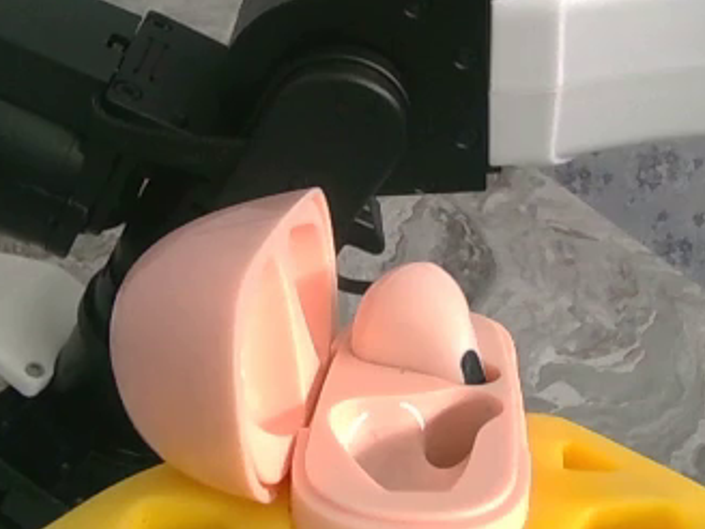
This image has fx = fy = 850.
### Which vertical direction in the image is the salmon-pink charging case at (405, 461) from the pale pink earbud? Answer up or down.
Down.

### I need the lid at the salmon-pink charging case at (405, 461). Do I move it left or right in the picture?
Right.

### For a robot that picked up the lid, which way would it carry it to reach the pale pink earbud, left or right in the frame?
Right.

### On screen, relative to the salmon-pink charging case at (405, 461), is the lid up or down?
Up.

